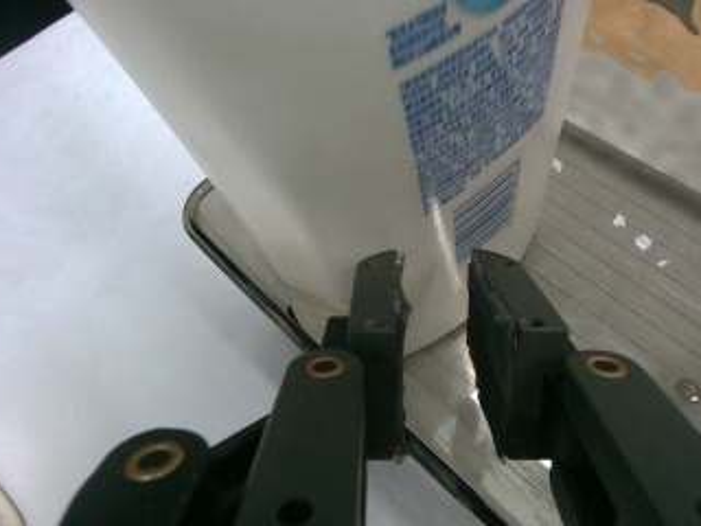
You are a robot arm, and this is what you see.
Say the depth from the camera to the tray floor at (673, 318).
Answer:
Looks like 0.16 metres.
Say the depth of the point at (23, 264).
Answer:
Looks like 0.23 metres.
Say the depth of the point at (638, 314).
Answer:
Looks like 0.16 metres.
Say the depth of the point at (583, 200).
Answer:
Looks like 0.19 metres.
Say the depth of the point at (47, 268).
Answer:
Looks like 0.23 metres.
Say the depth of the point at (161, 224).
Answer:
Looks like 0.23 metres.
